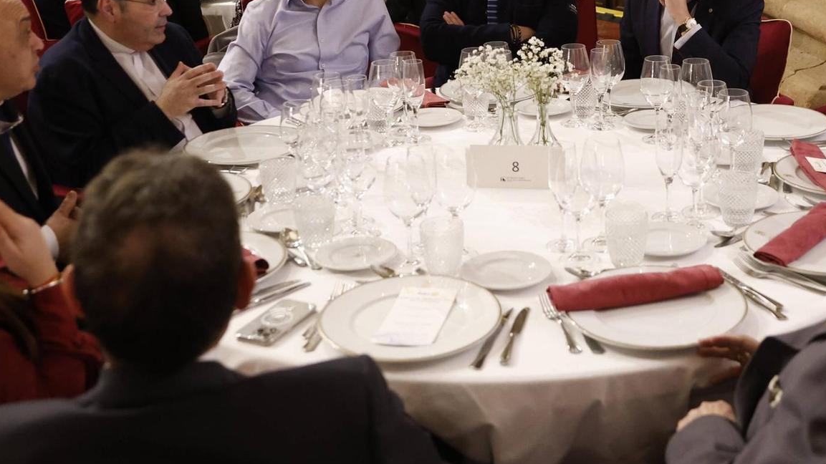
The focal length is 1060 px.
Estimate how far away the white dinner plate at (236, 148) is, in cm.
299.0
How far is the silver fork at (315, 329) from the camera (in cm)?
196.2
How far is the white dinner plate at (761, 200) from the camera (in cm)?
252.0
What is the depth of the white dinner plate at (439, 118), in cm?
326.8
